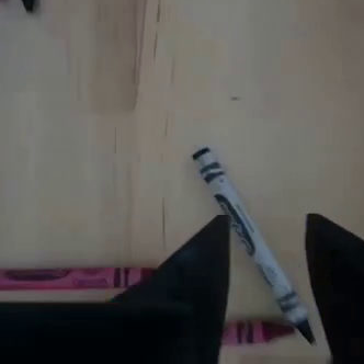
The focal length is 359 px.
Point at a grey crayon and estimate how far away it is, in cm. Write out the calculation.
Pixel: (248, 238)
Opposite edges: (199, 149), (313, 344)
Size in the image = √((313 − 199)² + (344 − 149)²) = 226 px
True size ≈ 9.3 cm
Depth = focal length × true size ÷ size in the image = 359 × 9.3 ÷ 226 = 14.8 cm
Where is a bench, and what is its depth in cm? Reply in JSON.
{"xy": [316, 68], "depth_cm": 15.7}
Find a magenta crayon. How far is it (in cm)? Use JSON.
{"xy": [53, 279], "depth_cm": 15.1}
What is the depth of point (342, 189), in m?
0.15
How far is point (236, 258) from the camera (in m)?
0.15
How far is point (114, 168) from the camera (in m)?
0.16
